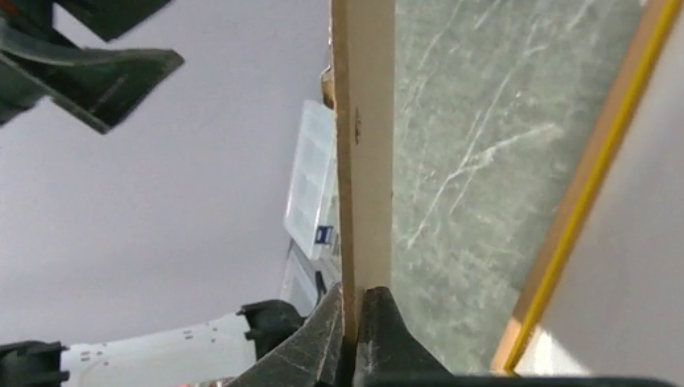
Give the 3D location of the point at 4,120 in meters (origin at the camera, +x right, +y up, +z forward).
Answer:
(-0.271, 0.058, 0.484)

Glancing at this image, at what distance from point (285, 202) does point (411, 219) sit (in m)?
0.35

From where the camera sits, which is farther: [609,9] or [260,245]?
[260,245]

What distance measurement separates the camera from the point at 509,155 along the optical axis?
0.50 m

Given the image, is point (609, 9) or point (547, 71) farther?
point (547, 71)

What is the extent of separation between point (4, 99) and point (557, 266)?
0.45 m

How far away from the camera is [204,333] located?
648mm

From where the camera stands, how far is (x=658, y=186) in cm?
36.3

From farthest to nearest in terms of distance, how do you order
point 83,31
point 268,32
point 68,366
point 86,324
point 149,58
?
1. point 86,324
2. point 268,32
3. point 68,366
4. point 83,31
5. point 149,58

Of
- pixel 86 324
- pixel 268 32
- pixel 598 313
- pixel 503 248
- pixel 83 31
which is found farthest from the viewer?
pixel 86 324

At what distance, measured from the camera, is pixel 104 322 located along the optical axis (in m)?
0.93

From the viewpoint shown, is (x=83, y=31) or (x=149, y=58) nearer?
(x=149, y=58)

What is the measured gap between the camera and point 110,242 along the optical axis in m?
0.88

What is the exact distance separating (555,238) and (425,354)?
37.9cm

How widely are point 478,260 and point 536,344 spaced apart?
102 mm

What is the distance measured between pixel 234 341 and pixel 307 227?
0.22 meters

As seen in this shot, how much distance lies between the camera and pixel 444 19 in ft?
2.02

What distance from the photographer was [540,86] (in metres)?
0.47

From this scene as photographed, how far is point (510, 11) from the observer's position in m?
0.52

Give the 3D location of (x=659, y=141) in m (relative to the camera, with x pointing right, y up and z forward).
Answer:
(0.211, 0.034, 0.366)

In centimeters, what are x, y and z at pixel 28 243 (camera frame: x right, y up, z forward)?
(-44.0, -7.2, 83.5)

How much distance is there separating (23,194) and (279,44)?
40.6 centimetres

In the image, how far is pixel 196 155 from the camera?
0.87m
